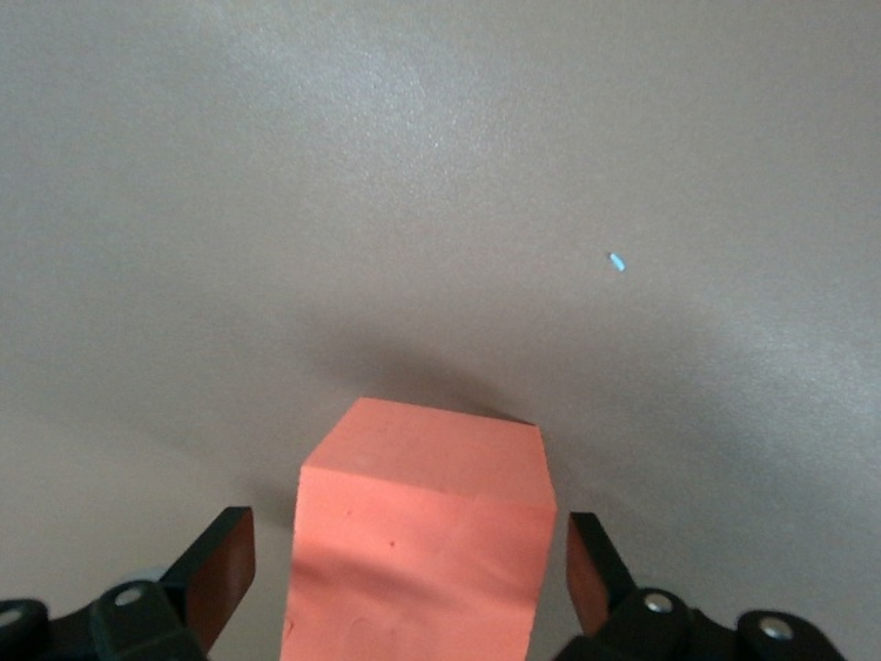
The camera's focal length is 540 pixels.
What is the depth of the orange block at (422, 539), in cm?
13.0
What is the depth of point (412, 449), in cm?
14.8
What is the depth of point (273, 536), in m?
0.199
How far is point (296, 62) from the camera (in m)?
0.168
